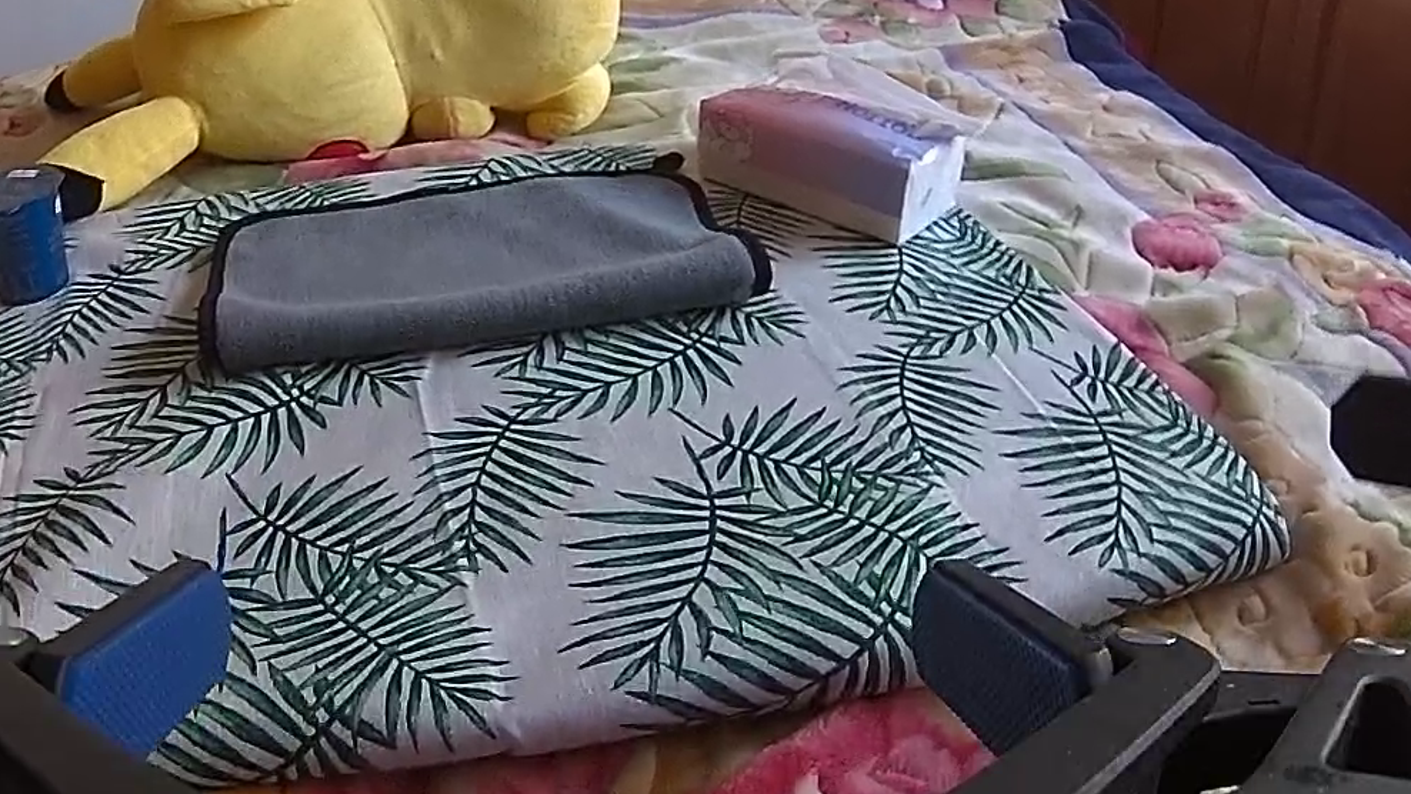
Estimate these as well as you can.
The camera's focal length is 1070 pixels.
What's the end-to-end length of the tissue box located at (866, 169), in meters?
Approximately 0.171 meters.

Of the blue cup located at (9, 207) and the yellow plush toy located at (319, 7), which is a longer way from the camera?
Probably the yellow plush toy.

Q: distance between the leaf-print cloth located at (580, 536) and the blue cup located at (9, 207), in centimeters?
Somewhere around 38.7 centimeters.

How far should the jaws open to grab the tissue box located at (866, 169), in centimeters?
Approximately 7.7 centimeters.

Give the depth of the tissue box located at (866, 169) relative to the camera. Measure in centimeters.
Depth: 61.9 centimeters.

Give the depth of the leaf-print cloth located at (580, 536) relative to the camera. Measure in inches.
16.3 inches.

